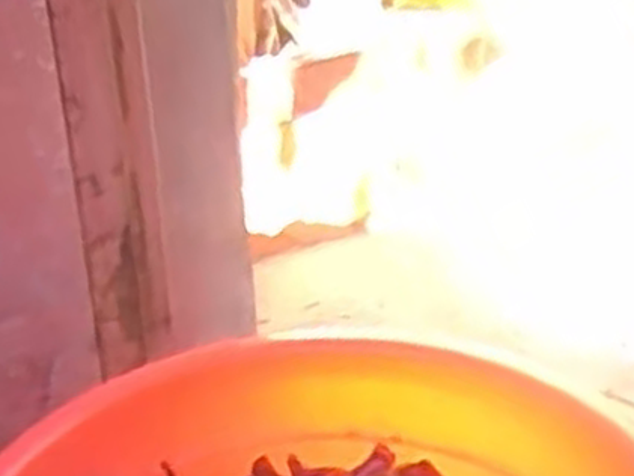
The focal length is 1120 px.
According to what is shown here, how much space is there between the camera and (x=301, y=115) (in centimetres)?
148.4

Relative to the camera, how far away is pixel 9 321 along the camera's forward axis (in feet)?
3.357

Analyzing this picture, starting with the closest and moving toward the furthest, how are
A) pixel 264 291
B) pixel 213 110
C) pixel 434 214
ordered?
1. pixel 213 110
2. pixel 264 291
3. pixel 434 214

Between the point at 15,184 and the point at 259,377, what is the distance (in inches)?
11.00

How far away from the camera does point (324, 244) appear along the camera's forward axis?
1564 millimetres

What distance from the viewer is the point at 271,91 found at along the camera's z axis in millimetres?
1431

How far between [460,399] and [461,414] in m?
0.013

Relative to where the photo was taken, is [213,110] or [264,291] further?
[264,291]

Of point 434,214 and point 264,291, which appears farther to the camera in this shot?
point 434,214

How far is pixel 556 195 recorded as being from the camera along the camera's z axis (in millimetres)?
1675

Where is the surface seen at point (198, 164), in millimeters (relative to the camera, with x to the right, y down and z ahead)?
(-131, -81, 1239)

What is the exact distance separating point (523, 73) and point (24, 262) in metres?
0.842

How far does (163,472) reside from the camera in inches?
39.64

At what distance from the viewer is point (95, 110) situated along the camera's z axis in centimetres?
98.9

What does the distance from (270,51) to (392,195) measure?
0.317 m

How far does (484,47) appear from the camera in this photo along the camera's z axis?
5.134ft

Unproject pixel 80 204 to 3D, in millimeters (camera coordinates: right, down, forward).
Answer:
(-216, -32, 1012)

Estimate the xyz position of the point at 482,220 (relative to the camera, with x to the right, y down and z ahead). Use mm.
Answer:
(229, -23, 1666)

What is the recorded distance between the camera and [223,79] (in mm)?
1190

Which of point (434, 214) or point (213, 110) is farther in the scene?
point (434, 214)

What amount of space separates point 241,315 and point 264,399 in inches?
12.81

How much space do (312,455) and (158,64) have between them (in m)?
0.422

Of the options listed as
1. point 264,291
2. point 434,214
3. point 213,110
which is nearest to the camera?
point 213,110
